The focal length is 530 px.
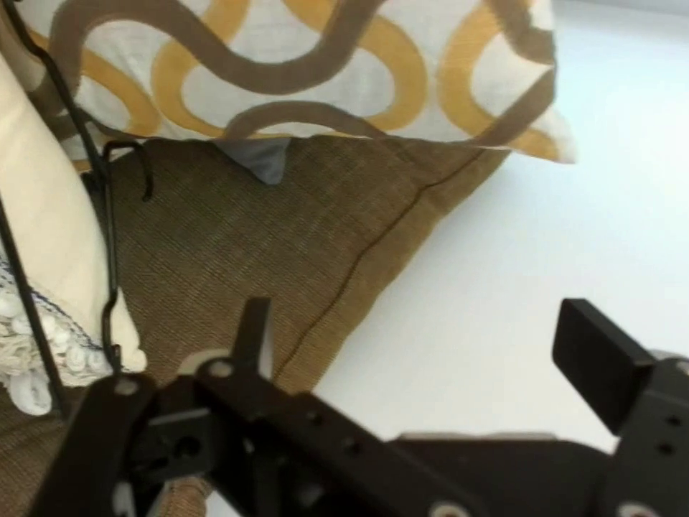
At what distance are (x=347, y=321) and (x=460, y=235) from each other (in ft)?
0.589

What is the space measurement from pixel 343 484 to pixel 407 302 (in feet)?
1.809

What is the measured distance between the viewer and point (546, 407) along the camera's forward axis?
0.562 meters

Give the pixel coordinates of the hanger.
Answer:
(110,229)

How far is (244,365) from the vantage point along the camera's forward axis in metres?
0.115

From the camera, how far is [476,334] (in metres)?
0.601

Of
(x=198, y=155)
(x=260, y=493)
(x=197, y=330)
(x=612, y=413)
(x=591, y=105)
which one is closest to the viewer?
(x=260, y=493)

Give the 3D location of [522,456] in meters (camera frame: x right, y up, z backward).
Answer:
(0.031, -0.034, -0.093)

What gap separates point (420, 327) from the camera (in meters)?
0.609

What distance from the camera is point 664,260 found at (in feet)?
2.031

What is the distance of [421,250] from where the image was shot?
650 millimetres

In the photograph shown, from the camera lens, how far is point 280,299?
56.6 cm

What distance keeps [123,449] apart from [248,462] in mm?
23

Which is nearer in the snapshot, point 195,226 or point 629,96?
point 195,226

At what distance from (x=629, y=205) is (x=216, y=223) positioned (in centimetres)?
48.6

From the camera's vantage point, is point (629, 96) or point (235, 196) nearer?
point (235, 196)

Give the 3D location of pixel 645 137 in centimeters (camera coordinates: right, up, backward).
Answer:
(37.6, 15.2, -68.7)

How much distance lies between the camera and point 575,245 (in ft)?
2.084
